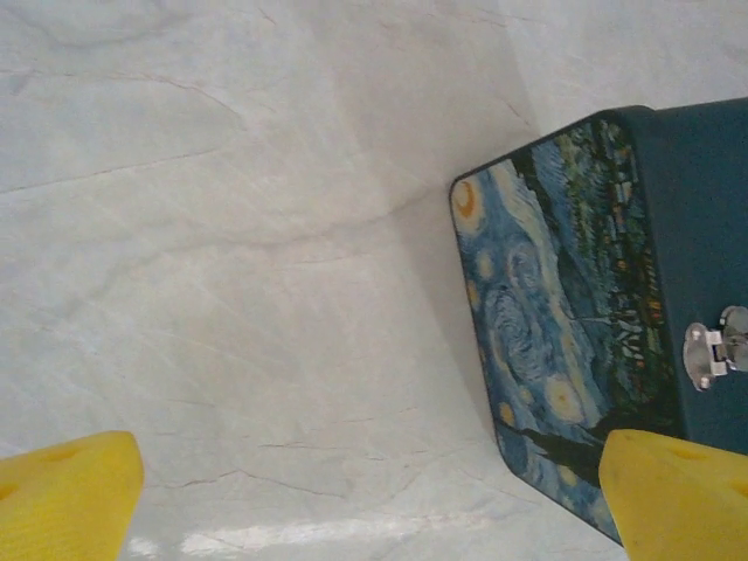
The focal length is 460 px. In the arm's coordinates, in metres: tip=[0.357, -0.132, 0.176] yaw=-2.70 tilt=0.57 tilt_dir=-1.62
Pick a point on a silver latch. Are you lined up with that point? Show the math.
Silver latch: at (713, 352)
Where the gripper would land: (282, 361)
Error right in the image ≈ 0.126 m
Error up in the image ≈ 0.014 m
Image right, in the arm's axes = (cos(yaw), sin(yaw)) = (cos(-2.70), sin(-2.70)) = (-0.904, -0.427)
Image up, in the arm's axes = (-sin(yaw), cos(yaw)) = (0.427, -0.904)
Move = error right * image right + error up * image up = 0.126 * (-0.904, -0.427) + 0.014 * (0.427, -0.904) = (-0.108, -0.066) m
Target = tip + move = (0.357, -0.132) + (-0.108, -0.066) = (0.249, -0.198) m
Length of the move = sqrt((-0.108)^2 + (-0.066)^2) = 0.127 m
Lined up (within 0.02 m)? 0.127 >= 0.02, so no
